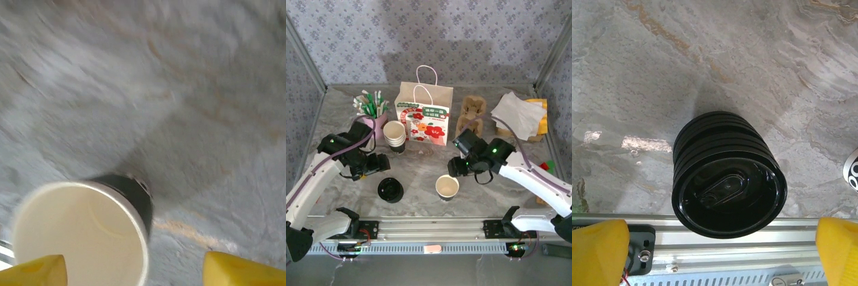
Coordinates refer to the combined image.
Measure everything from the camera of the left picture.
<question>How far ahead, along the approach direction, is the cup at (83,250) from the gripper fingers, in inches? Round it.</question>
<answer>4 in</answer>
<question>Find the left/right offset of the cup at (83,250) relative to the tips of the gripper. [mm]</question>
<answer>40 mm left</answer>
